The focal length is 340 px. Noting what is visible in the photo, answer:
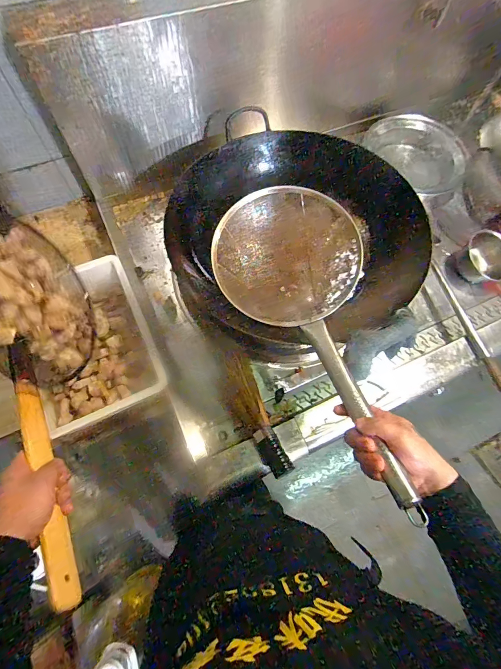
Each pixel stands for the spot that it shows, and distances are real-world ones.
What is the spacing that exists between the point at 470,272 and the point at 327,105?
72.9cm

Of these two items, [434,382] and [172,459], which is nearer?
[172,459]

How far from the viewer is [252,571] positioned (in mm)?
582

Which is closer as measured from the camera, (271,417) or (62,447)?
(62,447)

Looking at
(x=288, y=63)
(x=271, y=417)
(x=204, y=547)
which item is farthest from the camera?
(x=288, y=63)

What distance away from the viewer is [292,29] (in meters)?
1.026

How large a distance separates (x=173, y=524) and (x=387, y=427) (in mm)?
427

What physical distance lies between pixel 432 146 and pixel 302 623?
1.213 meters

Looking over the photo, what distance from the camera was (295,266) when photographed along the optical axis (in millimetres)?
685

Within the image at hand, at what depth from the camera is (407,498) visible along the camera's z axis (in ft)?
1.287

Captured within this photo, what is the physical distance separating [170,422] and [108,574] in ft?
0.885

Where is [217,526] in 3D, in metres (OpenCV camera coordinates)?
(-0.061, 0.350, 0.621)

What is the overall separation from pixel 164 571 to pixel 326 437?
1.249 feet

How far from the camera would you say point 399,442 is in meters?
0.420

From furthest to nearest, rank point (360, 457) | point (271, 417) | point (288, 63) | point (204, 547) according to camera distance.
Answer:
point (288, 63), point (271, 417), point (204, 547), point (360, 457)

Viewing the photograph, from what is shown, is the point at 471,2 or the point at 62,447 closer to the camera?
the point at 62,447

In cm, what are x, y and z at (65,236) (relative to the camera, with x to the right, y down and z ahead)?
(-52.2, -27.6, 95.6)

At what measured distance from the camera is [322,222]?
26.86 inches

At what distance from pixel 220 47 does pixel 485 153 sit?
0.928m

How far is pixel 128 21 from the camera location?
0.638m

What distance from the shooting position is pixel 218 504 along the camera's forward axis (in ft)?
2.113

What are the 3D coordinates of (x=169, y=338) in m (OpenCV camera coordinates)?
(-0.201, 0.009, 0.843)

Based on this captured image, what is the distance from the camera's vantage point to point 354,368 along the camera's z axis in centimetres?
56.7
